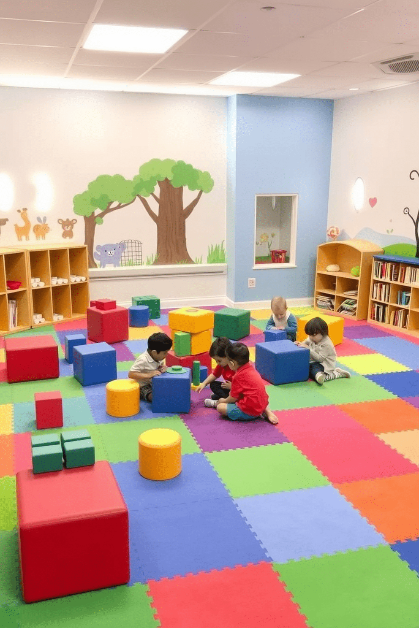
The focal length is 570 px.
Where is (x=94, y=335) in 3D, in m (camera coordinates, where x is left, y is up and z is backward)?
(1.72, -0.32, -8.55)

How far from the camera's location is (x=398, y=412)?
6066 millimetres

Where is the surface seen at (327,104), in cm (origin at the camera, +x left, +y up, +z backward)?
(-219, 389, -1065)

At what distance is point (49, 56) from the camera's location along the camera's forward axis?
704 cm

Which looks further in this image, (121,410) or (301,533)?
(121,410)

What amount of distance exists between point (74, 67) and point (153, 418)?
4961 mm

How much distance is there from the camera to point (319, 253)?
1077cm

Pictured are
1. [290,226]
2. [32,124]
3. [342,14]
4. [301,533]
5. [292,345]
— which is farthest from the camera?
[290,226]

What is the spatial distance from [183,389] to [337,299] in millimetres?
5490

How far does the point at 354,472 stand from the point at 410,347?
13.3 ft

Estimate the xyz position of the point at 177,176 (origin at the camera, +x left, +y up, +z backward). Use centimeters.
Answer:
(59, 252, -1052)

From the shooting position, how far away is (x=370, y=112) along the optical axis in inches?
389

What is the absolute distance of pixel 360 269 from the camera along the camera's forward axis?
982 centimetres

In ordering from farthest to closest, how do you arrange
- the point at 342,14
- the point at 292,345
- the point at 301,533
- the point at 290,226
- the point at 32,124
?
the point at 290,226 → the point at 32,124 → the point at 292,345 → the point at 342,14 → the point at 301,533

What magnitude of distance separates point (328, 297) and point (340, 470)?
6441 millimetres

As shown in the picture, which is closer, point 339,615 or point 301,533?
point 339,615

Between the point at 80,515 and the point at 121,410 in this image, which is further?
the point at 121,410

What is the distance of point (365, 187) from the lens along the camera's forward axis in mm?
10156

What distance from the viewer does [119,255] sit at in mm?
10484

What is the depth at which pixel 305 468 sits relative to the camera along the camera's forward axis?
484 cm

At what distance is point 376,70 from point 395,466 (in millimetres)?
5492

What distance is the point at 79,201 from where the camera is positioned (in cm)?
1005

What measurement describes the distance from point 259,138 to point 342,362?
4643 mm
